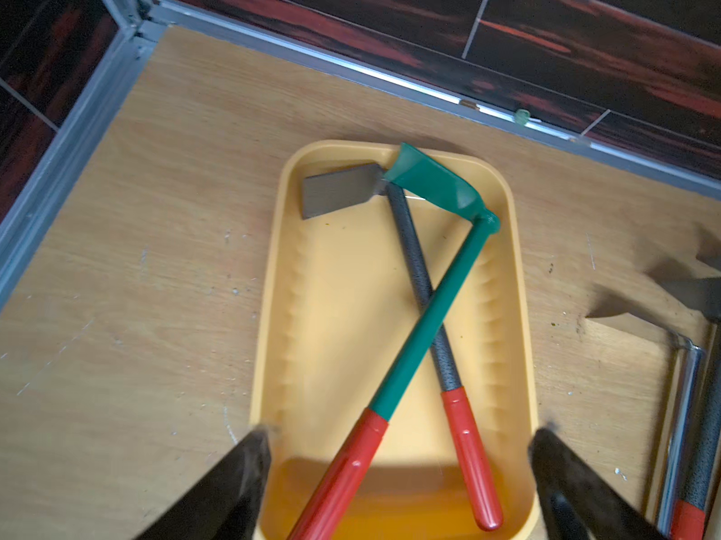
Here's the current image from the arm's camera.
Input: Give me the range from the camera to the red grip at 467,436.
Output: ~27.6 centimetres.
Input: left/right distance from the fingertips to the red grip at 467,436
Output: 6.8 centimetres right.
